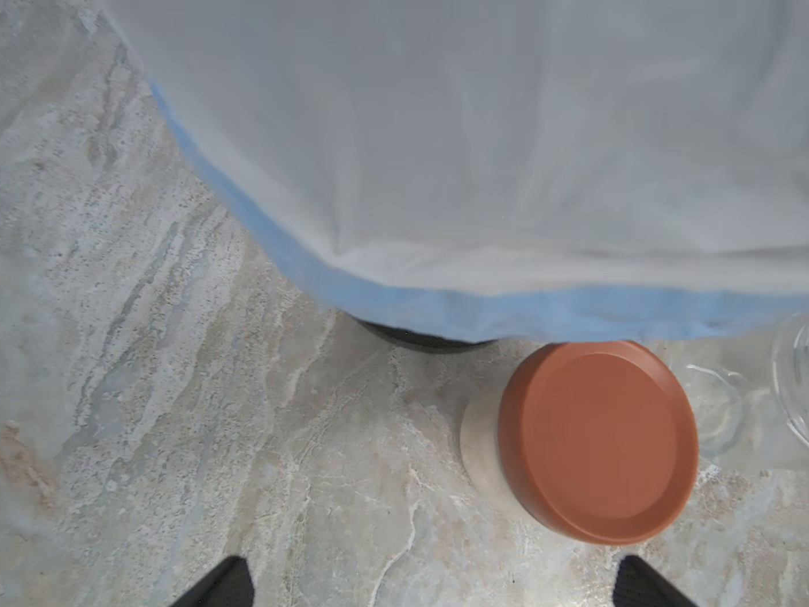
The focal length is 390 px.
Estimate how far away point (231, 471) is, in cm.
23.6
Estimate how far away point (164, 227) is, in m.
0.260
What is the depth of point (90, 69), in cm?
27.9
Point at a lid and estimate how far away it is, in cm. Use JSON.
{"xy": [597, 422], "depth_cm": 16.3}
